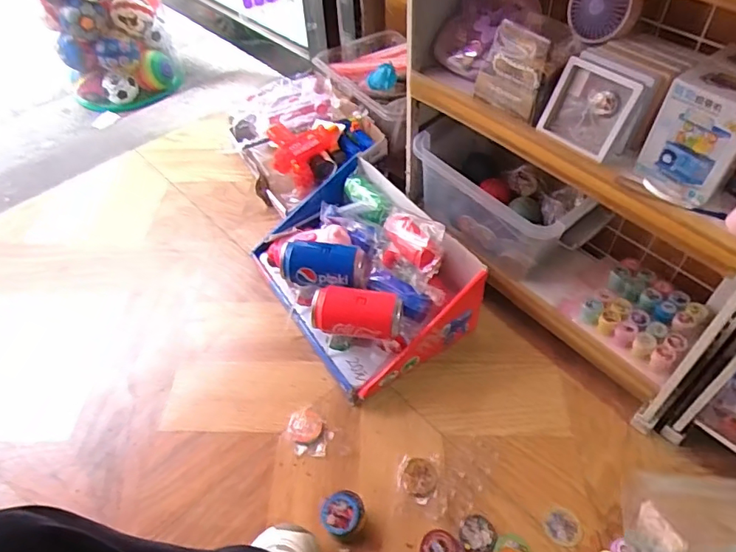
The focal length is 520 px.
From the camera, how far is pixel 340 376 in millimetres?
772

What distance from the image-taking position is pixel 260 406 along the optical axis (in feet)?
2.51

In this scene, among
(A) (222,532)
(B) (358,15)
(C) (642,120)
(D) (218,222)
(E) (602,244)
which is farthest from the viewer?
(B) (358,15)

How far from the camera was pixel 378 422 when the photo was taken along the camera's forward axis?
74.8cm

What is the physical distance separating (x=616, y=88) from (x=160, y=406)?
2.341 feet

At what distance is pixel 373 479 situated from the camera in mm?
694

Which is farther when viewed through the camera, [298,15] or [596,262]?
[298,15]

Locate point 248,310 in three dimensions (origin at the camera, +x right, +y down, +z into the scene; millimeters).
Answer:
(-199, 57, 868)

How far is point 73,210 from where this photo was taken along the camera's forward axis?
919 mm

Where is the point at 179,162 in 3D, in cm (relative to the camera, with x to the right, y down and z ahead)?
(-37.5, -22.5, 104.0)

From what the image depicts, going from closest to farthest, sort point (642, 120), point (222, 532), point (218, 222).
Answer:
point (642, 120), point (222, 532), point (218, 222)

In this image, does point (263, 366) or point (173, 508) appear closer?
point (173, 508)

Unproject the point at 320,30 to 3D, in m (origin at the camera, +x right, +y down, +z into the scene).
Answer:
(-0.096, -0.492, 1.048)

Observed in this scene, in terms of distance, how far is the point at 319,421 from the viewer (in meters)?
0.75

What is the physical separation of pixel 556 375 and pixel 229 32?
3.793 ft

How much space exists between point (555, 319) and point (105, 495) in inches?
25.97

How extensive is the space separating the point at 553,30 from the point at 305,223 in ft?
1.53

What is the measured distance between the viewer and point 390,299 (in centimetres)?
70.2

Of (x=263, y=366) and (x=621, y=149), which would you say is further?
(x=263, y=366)

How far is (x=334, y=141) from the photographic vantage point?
0.95 meters

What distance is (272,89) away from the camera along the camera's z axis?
3.437 ft

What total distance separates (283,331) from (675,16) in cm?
65.9

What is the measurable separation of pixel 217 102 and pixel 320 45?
11.12 inches
